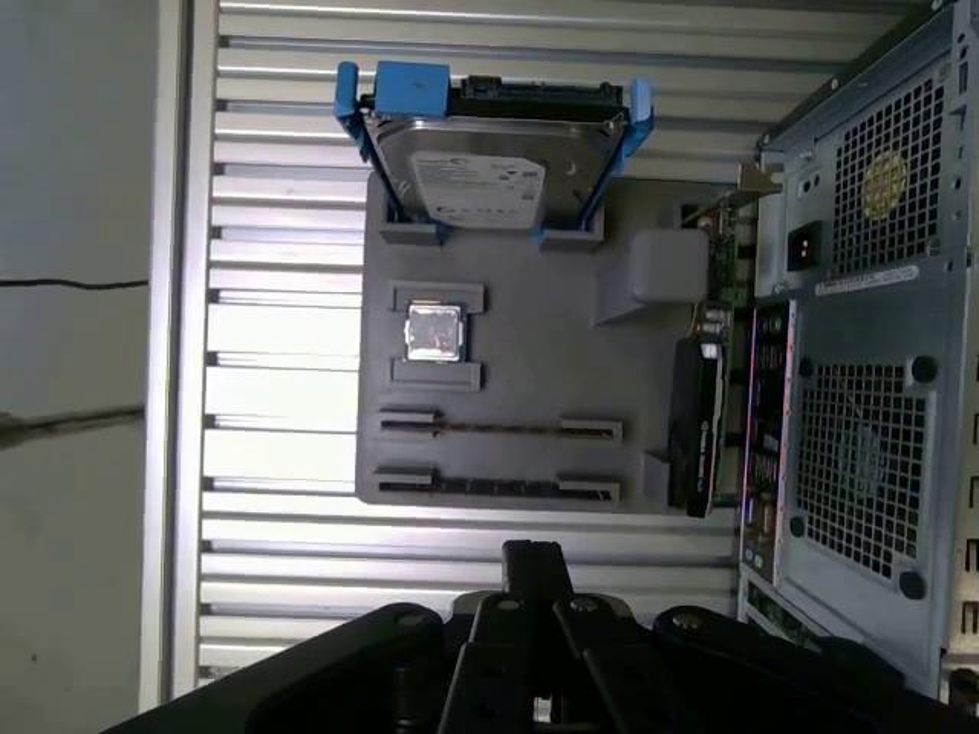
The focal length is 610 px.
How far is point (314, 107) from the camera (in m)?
0.38
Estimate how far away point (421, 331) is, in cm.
35.7
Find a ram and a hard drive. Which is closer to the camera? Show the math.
Ram: at (497, 487), depth ≈ 36.9 cm
Hard drive: at (487, 170), depth ≈ 26.6 cm
Comparison: 26.6 < 36.9
Closer: hard drive
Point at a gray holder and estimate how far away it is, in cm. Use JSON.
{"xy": [520, 384], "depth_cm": 36.9}
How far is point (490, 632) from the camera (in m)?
0.10
